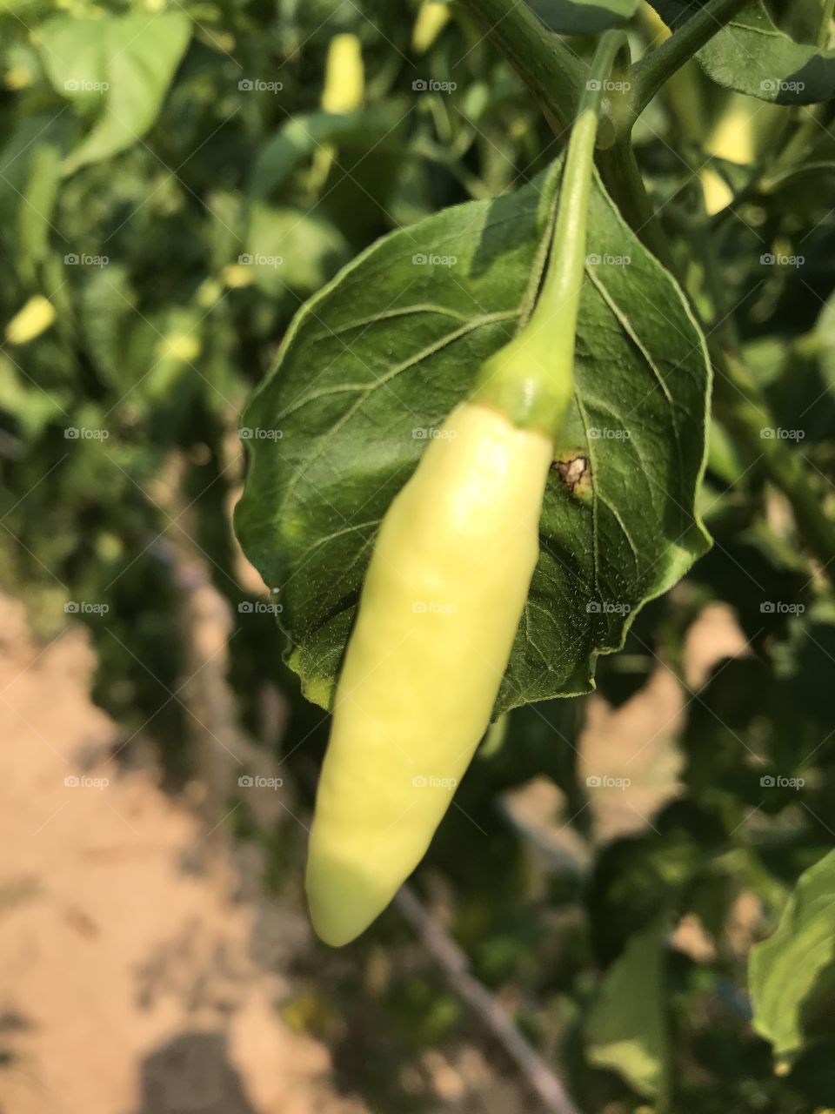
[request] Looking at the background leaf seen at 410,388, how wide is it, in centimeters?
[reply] About 6.0 centimeters.
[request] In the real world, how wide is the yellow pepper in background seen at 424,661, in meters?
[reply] About 0.017 meters.
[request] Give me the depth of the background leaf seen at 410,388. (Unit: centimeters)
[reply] About 20.0 centimeters.
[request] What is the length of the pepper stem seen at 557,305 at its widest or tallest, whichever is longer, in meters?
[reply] About 0.045 meters.
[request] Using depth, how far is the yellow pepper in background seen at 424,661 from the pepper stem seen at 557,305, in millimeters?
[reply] About 42 millimeters.
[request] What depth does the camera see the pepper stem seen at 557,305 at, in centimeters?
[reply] About 17.9 centimeters.
